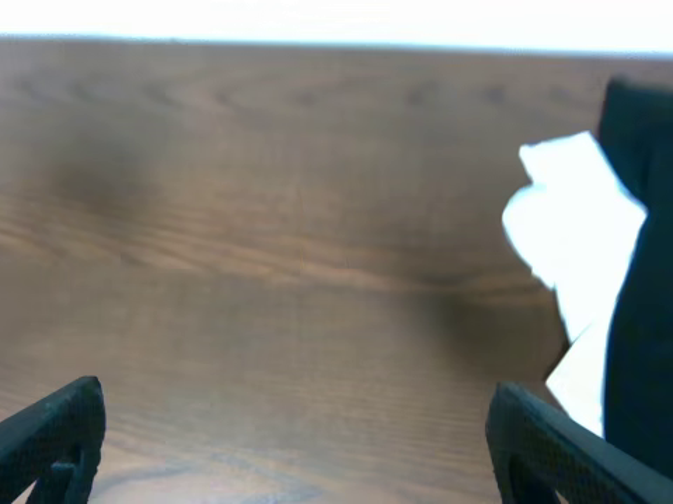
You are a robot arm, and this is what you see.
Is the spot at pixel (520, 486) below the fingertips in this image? Yes.
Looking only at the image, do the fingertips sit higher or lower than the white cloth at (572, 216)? The fingertips are lower in the image.
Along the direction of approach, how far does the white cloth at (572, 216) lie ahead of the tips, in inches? 13.4 in ahead.
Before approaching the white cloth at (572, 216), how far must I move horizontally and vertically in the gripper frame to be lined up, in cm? It's 26.6 cm right and 8.1 cm down.
